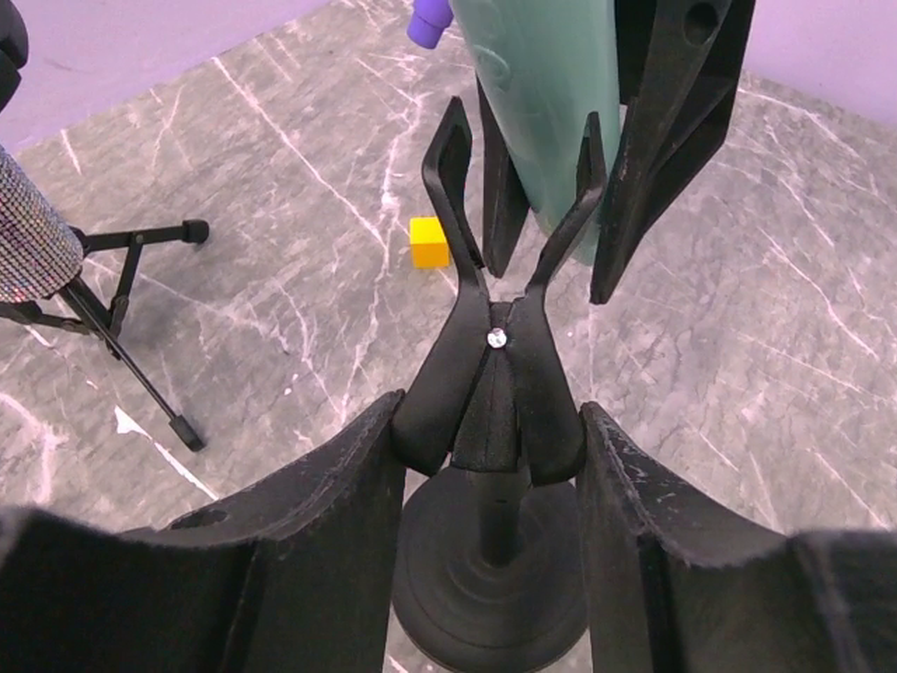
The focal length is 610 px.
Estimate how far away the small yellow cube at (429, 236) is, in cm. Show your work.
Real size ~ 3.5 cm
Edges: (429, 218), (429, 268)
Size in pixels = 268 - 218 = 50 px
Depth = focal length * real size / size in pixels = 610 * 3.5 / 50 = 42.7 cm
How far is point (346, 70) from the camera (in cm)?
57.0
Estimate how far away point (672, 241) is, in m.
0.454
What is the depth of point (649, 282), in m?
0.429
